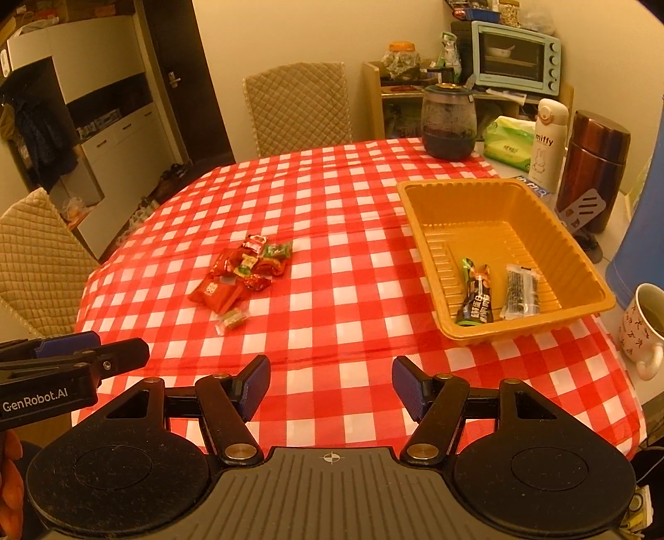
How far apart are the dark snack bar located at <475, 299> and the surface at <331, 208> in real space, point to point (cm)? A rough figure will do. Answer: 30 cm
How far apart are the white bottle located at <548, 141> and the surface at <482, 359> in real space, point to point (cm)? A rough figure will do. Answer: 44 cm
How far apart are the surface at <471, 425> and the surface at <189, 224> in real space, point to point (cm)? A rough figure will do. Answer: 59 cm
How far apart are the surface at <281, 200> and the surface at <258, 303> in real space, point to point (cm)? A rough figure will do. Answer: 26 cm
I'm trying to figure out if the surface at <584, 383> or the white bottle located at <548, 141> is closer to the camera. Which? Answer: the surface at <584, 383>
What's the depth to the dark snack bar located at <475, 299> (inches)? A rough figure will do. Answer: 13 in
